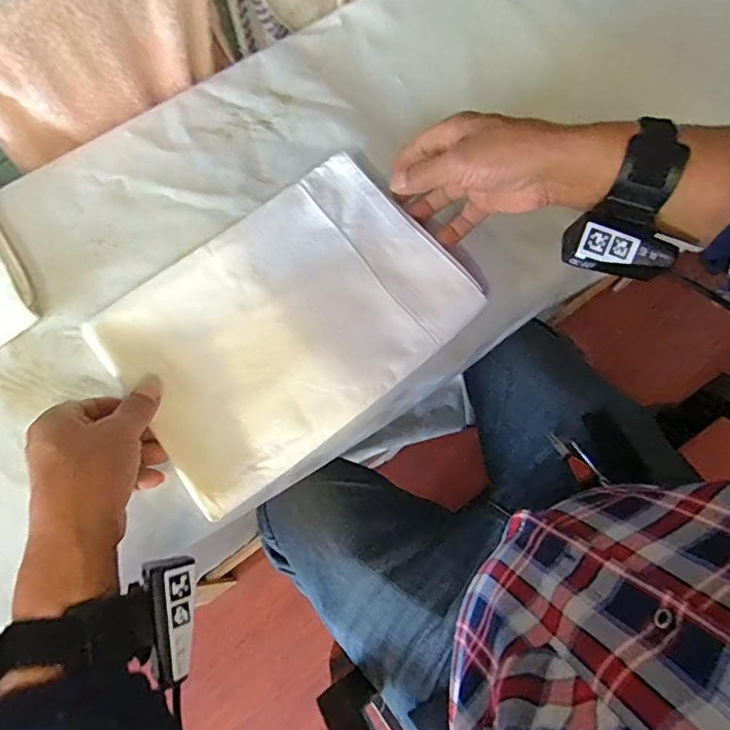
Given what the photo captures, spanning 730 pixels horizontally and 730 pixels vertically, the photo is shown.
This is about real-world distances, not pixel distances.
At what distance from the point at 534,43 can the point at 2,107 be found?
0.547 metres

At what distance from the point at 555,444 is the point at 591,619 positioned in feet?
1.061

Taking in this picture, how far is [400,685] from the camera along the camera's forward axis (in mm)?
514

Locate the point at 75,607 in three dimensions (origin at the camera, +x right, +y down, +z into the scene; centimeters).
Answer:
(-15.1, 12.7, 26.8)

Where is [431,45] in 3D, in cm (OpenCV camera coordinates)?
(7.3, -35.0, 58.2)

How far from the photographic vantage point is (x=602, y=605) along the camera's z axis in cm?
29.2

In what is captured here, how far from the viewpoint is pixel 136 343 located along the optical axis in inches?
17.06

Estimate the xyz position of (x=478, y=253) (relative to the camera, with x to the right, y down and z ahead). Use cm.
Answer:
(10.4, -10.1, 47.8)

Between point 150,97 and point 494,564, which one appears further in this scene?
point 150,97

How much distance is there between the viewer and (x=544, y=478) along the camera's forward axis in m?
0.577

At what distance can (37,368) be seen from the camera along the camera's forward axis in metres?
0.448

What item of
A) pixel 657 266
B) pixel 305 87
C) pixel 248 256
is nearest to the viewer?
pixel 657 266

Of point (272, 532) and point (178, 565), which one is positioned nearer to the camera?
point (178, 565)

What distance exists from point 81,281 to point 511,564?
0.444 meters

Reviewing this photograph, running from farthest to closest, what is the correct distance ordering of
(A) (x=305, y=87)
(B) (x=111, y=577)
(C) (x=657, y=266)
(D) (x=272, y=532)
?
(D) (x=272, y=532), (A) (x=305, y=87), (C) (x=657, y=266), (B) (x=111, y=577)

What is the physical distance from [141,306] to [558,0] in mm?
563

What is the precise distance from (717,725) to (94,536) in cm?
30.8

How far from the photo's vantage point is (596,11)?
0.601m

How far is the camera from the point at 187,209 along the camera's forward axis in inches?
19.75

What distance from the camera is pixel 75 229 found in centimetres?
49.8

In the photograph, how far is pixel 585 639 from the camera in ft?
0.924

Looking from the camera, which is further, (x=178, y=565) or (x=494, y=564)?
(x=494, y=564)

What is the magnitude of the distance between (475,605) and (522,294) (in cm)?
28.0
